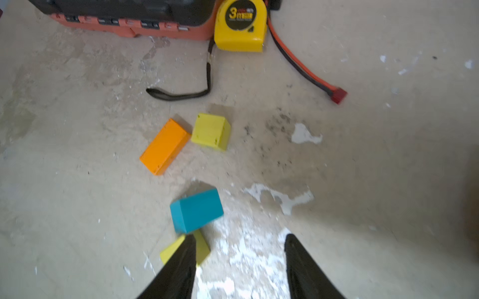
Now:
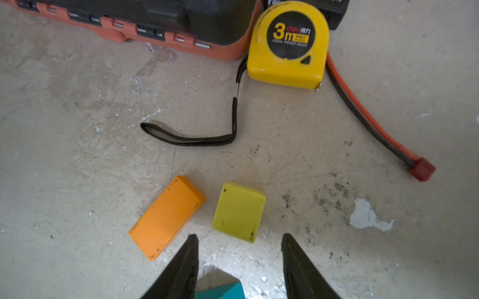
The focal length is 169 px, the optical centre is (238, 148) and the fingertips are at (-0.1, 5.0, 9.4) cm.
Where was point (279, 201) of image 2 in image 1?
[241, 131]
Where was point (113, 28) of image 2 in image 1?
[126, 25]
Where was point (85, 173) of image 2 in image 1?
[110, 128]
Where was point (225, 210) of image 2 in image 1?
[199, 128]
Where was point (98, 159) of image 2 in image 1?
[119, 118]
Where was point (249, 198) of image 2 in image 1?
[214, 120]
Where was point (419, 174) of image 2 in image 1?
[336, 98]
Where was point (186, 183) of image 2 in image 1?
[177, 122]
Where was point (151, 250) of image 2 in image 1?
[154, 167]
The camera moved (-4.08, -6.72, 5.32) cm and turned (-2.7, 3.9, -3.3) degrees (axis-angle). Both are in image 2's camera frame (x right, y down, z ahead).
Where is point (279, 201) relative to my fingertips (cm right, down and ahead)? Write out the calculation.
Match in image 1: (241, 131)
Lens distortion: small
Corrected for the turn = (241, 131) rotated by (2.7, -3.9, 3.3) degrees = (231, 123)
Disparity in y = 123 - 201 = -78 px
Pixels from centre = 123 - 148 = -25 px
Depth = (focal length · move down - pixels from centre · move ahead) / disparity = (169 · (-6.72) - (-25) · 5.32) / (-78) = (-1135.68 - (-133)) / (-78) = -1002.68 / (-78) = 12.9 cm
Right of the camera ≈ 3.1 cm
Down from the camera ≈ 3.8 cm
Offset = (right, down, depth) - fingertips = (3.1, 3.8, 12.9) - (-0.1, 5.0, 9.4) = (3.2, -1.2, 3.5) cm
Between the fingers? no
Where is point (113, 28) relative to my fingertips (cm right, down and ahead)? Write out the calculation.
Match in image 1: (126, 25)
Lens distortion: small, but non-square pixels can throw off triangulation
Depth ≈ 13.8 cm
Right of the camera ≈ -10.3 cm
Down from the camera ≈ -9.2 cm
Offset = (right, down, depth) - fingertips = (-10.3, -9.2, 13.8) - (-0.1, 5.0, 9.4) = (-10.2, -14.2, 4.4) cm
Between the fingers? no
